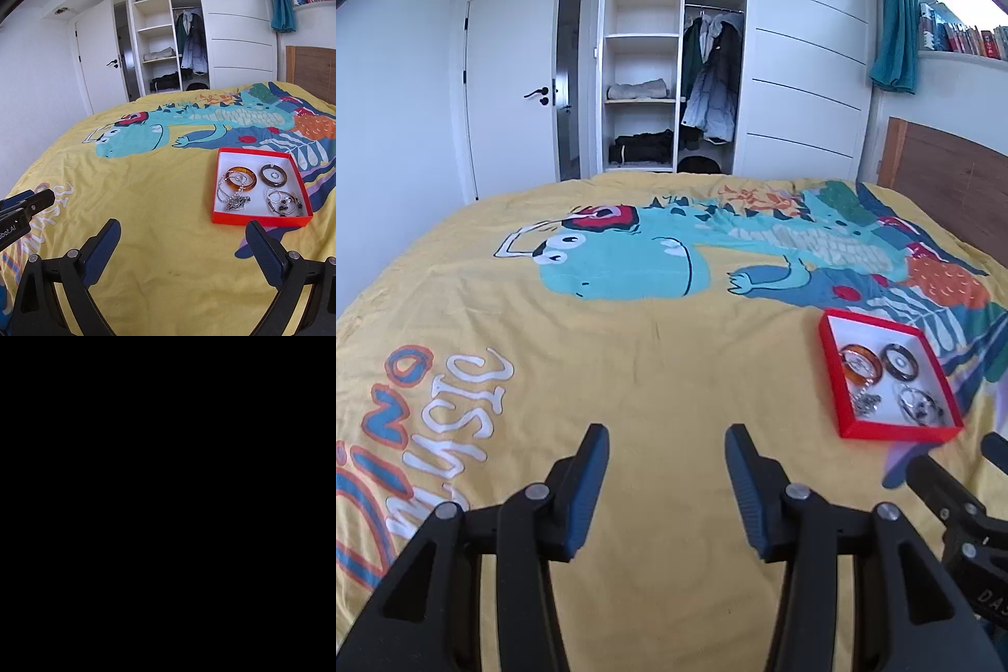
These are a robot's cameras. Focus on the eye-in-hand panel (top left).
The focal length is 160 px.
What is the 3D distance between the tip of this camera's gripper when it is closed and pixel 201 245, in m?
0.154

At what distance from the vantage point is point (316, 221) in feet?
0.659

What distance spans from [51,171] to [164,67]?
5.440 feet

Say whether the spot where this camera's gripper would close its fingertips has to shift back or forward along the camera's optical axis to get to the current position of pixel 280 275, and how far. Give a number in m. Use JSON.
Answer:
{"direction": "back", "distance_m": 0.079}

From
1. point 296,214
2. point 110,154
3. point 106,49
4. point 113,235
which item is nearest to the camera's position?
point 113,235

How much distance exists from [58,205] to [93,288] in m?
0.284

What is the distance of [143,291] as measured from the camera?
194mm

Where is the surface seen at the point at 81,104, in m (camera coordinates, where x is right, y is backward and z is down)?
(-1.350, -2.074, -0.990)

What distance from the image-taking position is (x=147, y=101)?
3.524 ft

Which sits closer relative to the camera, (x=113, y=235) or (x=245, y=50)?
(x=113, y=235)

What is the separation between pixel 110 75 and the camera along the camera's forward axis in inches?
65.00

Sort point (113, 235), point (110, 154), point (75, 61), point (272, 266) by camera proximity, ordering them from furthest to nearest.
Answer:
point (75, 61)
point (110, 154)
point (113, 235)
point (272, 266)

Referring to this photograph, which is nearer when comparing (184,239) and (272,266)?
(272,266)

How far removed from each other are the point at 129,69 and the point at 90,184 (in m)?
1.863

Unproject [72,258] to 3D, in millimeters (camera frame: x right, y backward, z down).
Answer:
(-50, -61, 44)

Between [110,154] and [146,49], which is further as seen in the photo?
[146,49]

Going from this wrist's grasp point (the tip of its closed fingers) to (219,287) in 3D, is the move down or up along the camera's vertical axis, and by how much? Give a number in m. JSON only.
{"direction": "down", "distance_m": 0.134}

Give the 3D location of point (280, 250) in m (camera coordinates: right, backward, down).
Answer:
(0.058, -0.059, 0.043)

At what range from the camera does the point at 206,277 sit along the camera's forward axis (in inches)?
7.73

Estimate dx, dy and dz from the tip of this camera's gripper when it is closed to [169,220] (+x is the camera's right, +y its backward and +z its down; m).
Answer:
(-0.011, -0.180, 0.060)

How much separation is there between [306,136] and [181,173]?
49.1 centimetres

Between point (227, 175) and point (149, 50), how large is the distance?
1.942 m

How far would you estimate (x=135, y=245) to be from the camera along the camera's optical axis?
269 millimetres

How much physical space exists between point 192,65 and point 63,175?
1.425m

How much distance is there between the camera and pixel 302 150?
1.225 feet

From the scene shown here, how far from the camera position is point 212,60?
1199 mm

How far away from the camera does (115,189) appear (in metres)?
0.401
